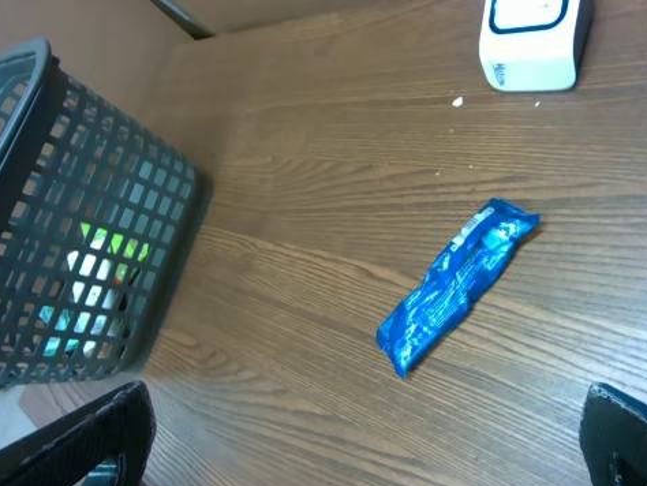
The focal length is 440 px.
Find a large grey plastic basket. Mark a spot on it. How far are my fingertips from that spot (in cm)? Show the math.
Where the fingertips would meet: at (363, 406), depth ≈ 9.5 cm
Large grey plastic basket: at (73, 191), depth ≈ 53.8 cm
Ahead = object depth - fingertip depth = 53.8 - 9.5 = 44.3 cm
Right of the fingertips ≈ -35.7 cm
Down from the fingertips ≈ -9.8 cm
Distance = √(ahead² + right² + down²) = √(44.3² + (-35.7)² + (-9.8)²) = 57.7 cm
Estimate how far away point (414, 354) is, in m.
0.41
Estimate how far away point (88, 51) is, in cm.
89.2
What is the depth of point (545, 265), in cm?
39.5
